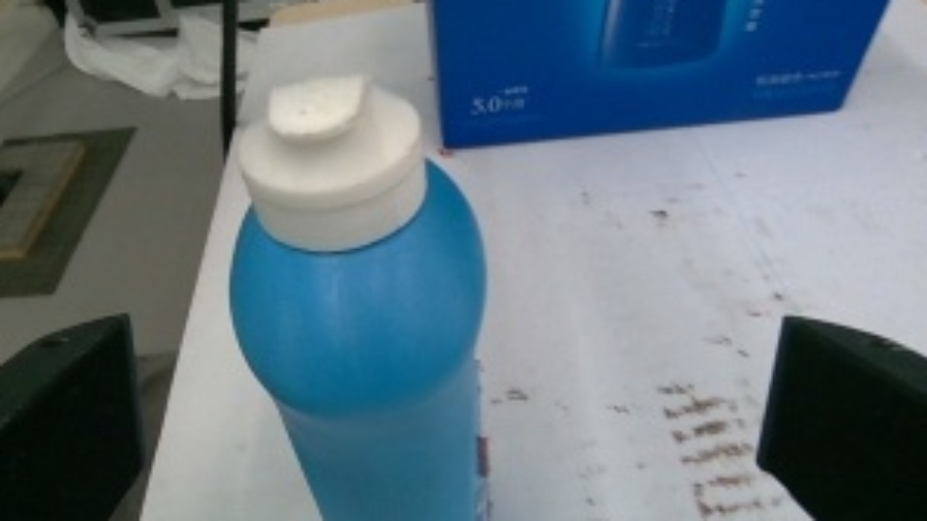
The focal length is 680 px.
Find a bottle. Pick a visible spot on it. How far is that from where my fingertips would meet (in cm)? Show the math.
Where the fingertips would meet: pixel (439, 355), depth ≈ 11.2 cm
Bottle: pixel (358, 255), depth ≈ 11.5 cm
Ahead = object depth − fingertip depth = 11.5 − 11.2 = 0.3 cm
Right of the fingertips ≈ -1.4 cm
Down from the fingertips ≈ -1.7 cm
Straight-line distance = √(ahead² + right² + down²) = √(0.3² + (-1.4)² + (-1.7)²) = 2.2 cm
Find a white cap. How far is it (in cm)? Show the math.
Location: (330, 156)
Edge pixels: (244, 173), (420, 155)
Span in pixels = √((420 − 244)² + (173 − 155)²) = 177 px
True span ≈ 2.9 cm
Depth = focal length × true span ÷ span in pixels = 680 × 2.9 ÷ 177 = 11.1 cm
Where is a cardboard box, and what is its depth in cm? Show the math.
Location: (612, 32)
Edge pixels: (435, 38), (869, 38)
Span in pixels = 869 − 435 = 434 px
True span ≈ 24.3 cm
Depth = focal length × true span ÷ span in pixels = 680 × 24.3 ÷ 434 = 38.1 cm
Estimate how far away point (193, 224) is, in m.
1.479
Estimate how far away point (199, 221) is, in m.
1.483
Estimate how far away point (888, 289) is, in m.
0.313
